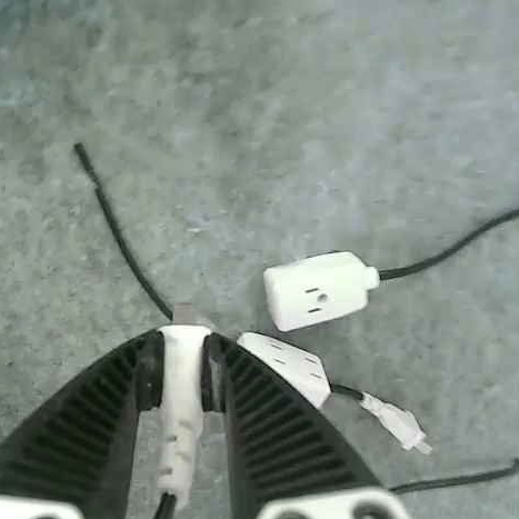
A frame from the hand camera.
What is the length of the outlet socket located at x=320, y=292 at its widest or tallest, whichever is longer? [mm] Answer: 63 millimetres
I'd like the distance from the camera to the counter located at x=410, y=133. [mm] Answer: 260 millimetres
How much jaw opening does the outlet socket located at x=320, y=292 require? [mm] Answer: 35 millimetres
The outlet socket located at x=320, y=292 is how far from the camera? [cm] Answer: 26 centimetres
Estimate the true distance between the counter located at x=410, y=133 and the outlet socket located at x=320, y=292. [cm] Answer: 9 centimetres
